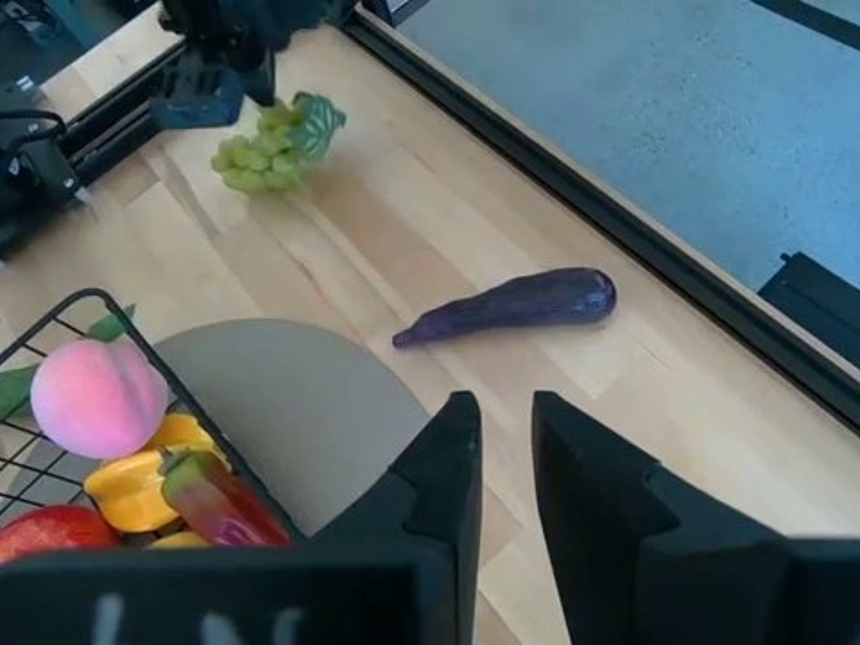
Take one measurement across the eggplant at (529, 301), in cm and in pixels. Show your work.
True span: about 14.1 cm
Edge pixels: (422, 316), (615, 290)
Apparent span = sqrt((615 - 422)^2 + (316 - 290)^2) = 195 px
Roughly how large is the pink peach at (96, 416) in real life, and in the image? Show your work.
True span: about 7.0 cm
Edge pixels: (93, 458), (103, 345)
Apparent span = sqrt((103 - 93)^2 + (458 - 345)^2) = 113 px
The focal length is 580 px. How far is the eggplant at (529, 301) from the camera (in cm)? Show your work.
Depth = focal length * true span / apparent span = 580 * 14.1 / 195 = 41.9 cm
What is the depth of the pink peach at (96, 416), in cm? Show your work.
Depth = focal length * true span / apparent span = 580 * 7.0 / 113 = 35.9 cm
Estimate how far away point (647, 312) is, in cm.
42.0
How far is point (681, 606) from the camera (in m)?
0.052
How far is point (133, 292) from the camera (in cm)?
52.3
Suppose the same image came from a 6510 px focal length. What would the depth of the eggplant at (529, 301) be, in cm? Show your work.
Depth = focal length * true span / apparent span = 6510 * 14.1 / 195 = 470.7 cm
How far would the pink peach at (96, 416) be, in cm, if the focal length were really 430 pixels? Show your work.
Depth = focal length * true span / apparent span = 430 * 7.0 / 113 = 26.6 cm
